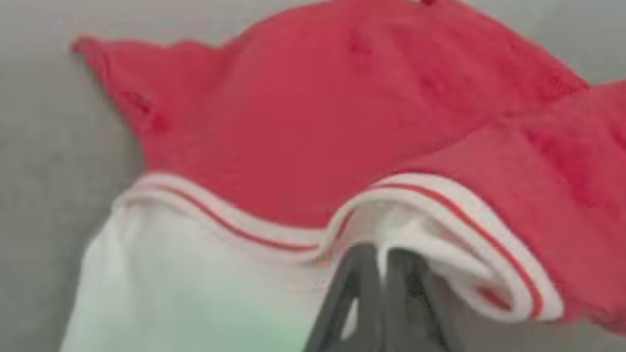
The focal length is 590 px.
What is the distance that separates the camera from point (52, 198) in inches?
10.22

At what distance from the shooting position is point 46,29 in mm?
418

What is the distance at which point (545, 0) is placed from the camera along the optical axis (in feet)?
1.980

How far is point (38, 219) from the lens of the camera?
0.251 metres

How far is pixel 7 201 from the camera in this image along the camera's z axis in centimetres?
25.4

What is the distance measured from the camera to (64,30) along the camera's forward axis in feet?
1.397

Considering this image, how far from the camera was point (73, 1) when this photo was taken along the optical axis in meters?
0.413

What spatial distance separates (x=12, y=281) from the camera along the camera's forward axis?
0.228m

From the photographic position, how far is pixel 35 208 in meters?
0.255
